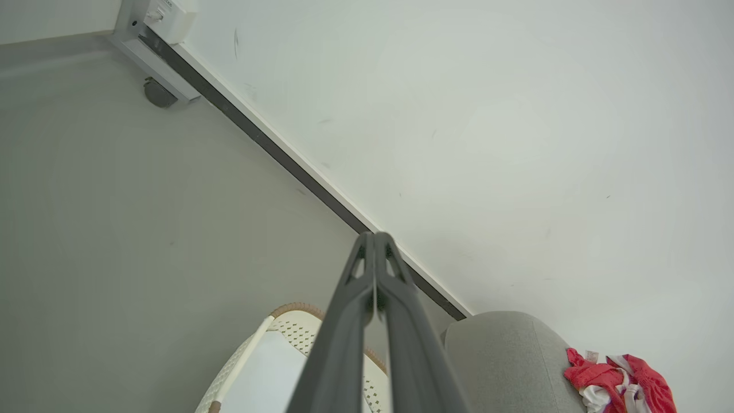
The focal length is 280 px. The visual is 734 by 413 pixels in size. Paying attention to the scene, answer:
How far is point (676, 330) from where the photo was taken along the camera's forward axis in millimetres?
870

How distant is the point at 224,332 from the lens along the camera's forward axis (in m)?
0.471

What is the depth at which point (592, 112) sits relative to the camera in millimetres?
579

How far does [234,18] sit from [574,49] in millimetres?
714

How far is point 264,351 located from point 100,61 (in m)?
0.683

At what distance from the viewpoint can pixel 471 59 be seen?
0.568 metres

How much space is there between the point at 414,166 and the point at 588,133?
389mm

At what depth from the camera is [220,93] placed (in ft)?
2.282

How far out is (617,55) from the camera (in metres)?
0.515

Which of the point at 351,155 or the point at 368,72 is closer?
the point at 368,72

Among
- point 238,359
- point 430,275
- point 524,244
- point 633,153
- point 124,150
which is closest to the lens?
point 238,359

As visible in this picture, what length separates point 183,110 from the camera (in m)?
0.646

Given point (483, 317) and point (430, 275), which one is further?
point (430, 275)

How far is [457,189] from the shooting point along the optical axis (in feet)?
2.430

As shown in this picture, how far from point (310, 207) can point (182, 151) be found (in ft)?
1.081

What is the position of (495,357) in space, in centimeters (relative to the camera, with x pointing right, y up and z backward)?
(27.6, -30.0, -59.7)

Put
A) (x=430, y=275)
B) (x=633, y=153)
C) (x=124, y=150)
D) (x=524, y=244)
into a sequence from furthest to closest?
(x=430, y=275), (x=524, y=244), (x=633, y=153), (x=124, y=150)

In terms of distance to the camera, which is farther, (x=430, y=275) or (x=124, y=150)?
(x=430, y=275)

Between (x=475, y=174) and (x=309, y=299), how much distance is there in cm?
50.6

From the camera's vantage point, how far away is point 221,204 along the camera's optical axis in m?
0.595

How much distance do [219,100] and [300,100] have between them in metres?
0.216

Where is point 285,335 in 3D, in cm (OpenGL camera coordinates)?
(-14.3, -20.2, -48.0)

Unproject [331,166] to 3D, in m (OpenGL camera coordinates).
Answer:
(-0.099, 0.146, -0.770)
